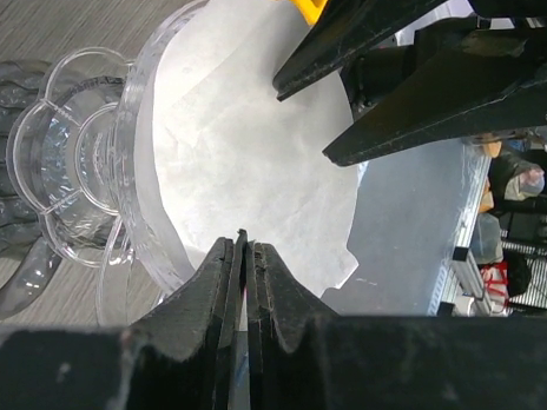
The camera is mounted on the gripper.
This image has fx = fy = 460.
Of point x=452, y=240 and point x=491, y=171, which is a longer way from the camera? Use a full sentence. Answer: Of point x=452, y=240 and point x=491, y=171, the one farther from the camera is point x=491, y=171.
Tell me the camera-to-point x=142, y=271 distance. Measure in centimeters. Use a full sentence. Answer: Seen from the camera, point x=142, y=271 lies at a depth of 33.0 cm.
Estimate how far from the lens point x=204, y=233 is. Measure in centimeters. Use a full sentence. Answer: From where the picture was taken, point x=204, y=233 is about 17.9 cm away.
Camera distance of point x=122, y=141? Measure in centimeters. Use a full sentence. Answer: Seen from the camera, point x=122, y=141 lies at a depth of 11.4 cm.
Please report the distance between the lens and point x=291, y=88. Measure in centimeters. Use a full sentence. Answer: The camera sees point x=291, y=88 at a depth of 16.2 cm.
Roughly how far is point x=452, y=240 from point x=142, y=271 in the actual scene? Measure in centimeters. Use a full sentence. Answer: The 3D distance between point x=452, y=240 and point x=142, y=271 comes to 69.4 cm.
